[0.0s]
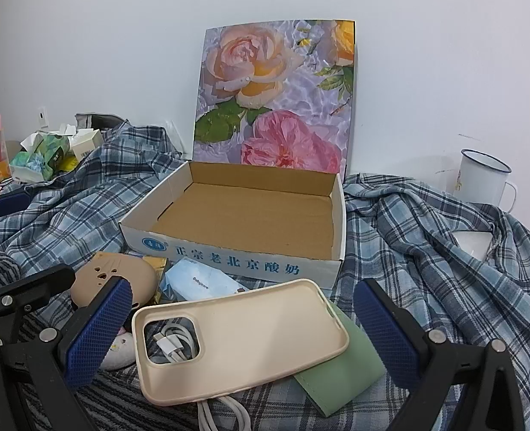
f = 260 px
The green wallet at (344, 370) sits 15.9 cm from the camera.
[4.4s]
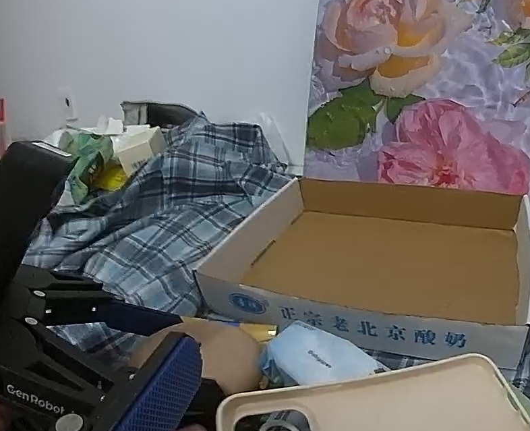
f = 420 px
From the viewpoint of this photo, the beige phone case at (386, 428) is 17.2 cm away.
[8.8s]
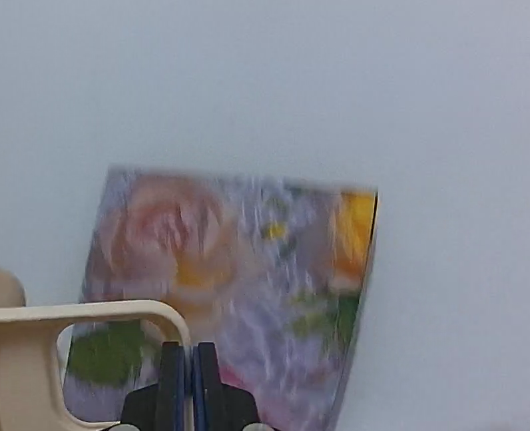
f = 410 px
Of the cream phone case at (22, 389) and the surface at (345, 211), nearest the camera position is the cream phone case at (22, 389).
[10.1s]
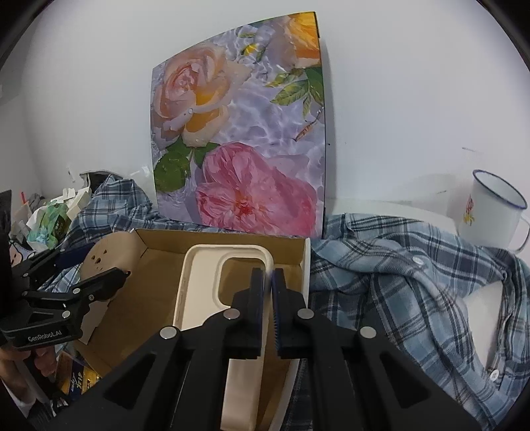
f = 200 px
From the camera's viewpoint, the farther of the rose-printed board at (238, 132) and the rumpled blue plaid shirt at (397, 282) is the rose-printed board.
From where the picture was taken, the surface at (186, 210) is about 31.6 cm away.
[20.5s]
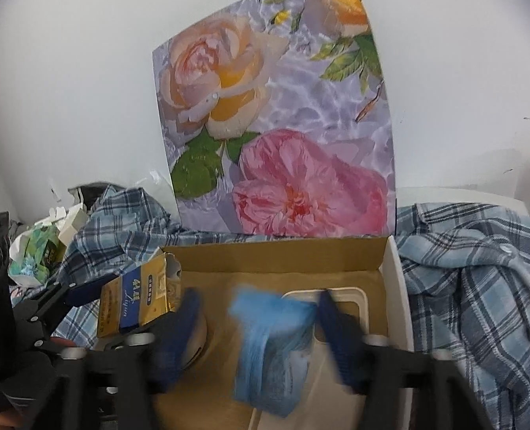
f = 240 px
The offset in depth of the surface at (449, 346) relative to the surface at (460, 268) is -2.4 cm.
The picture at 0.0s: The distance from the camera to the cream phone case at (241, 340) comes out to 16.9 cm.
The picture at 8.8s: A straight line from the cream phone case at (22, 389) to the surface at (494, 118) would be 44.8 cm long.
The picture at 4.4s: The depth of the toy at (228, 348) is 23.2 cm.
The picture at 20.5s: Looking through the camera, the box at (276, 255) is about 21.5 cm away.
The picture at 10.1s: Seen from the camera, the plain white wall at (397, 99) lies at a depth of 20.6 cm.
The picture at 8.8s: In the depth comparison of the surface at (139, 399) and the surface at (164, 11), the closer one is the surface at (139, 399).
